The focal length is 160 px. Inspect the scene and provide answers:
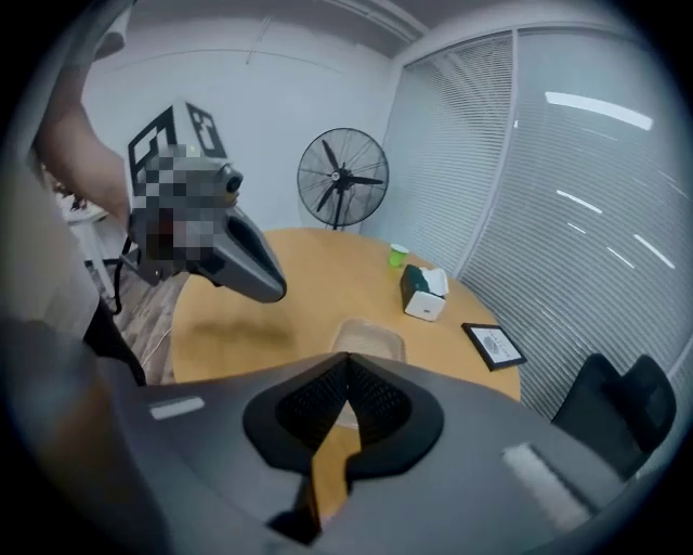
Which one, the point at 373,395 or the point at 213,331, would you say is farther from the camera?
the point at 213,331

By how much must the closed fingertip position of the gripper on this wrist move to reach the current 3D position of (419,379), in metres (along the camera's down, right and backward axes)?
(-0.004, 0.040, 0.042)

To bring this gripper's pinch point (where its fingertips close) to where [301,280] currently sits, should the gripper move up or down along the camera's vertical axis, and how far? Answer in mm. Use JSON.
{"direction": "up", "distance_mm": 36}

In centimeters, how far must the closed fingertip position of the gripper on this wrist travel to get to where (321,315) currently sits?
22.5

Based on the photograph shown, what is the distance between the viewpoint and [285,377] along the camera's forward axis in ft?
0.214

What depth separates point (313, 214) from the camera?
1.347 meters

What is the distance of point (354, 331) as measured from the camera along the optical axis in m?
0.302

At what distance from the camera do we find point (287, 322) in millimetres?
286

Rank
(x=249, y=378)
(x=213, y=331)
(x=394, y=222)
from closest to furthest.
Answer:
(x=249, y=378), (x=213, y=331), (x=394, y=222)

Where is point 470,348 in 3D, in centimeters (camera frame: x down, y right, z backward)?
(18.5, 30.0, -32.8)

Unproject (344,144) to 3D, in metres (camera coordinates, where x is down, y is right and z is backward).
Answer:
(-0.972, -0.031, -1.049)

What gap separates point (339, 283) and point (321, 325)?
161mm

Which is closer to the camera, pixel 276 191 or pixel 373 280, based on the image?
pixel 373 280

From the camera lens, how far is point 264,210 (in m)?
1.433

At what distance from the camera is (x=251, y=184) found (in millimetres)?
1262

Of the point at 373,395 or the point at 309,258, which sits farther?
the point at 309,258

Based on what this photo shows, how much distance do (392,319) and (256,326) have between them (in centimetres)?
28.6

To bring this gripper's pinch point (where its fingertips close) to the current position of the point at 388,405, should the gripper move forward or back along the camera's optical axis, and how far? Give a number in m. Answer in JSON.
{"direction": "back", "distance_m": 0.042}

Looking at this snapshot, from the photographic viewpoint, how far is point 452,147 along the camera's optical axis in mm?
721

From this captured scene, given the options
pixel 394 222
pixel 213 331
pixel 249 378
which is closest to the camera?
pixel 249 378

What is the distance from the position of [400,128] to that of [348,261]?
1.347m

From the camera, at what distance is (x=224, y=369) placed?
0.581 ft

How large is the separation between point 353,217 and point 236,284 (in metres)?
1.268

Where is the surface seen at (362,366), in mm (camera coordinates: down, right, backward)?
(56, 8, -91)

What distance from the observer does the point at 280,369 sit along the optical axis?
0.245 feet

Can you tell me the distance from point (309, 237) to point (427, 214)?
2.472 feet

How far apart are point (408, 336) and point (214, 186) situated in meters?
0.392
